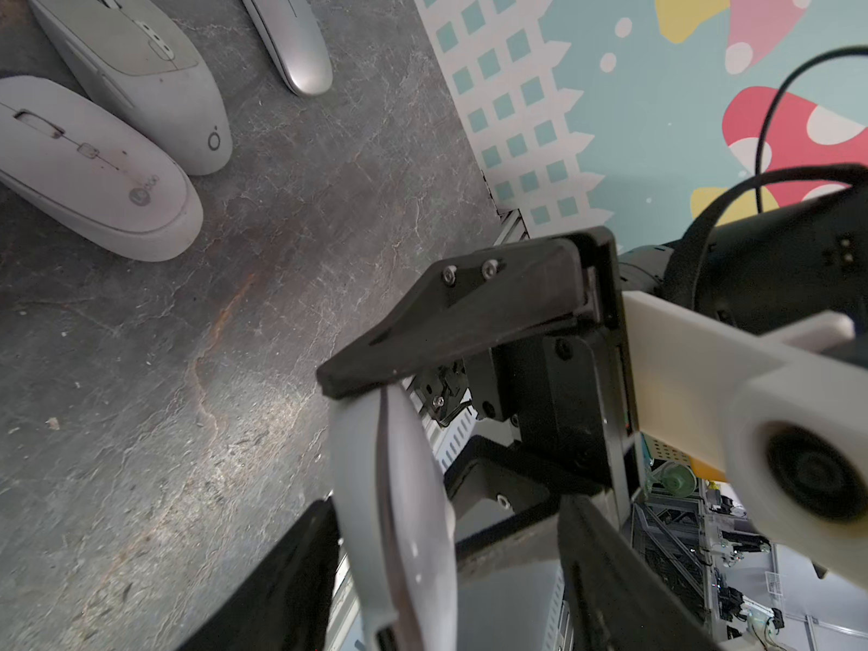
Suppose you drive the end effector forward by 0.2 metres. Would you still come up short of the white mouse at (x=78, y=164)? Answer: no
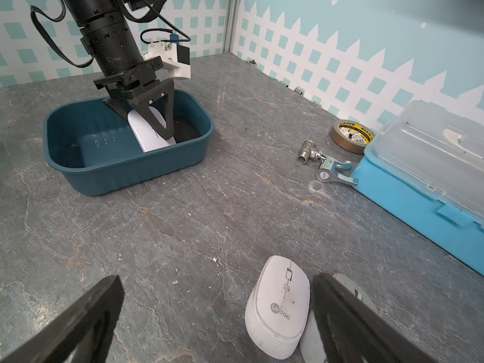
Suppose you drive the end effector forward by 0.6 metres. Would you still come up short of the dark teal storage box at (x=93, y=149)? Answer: no
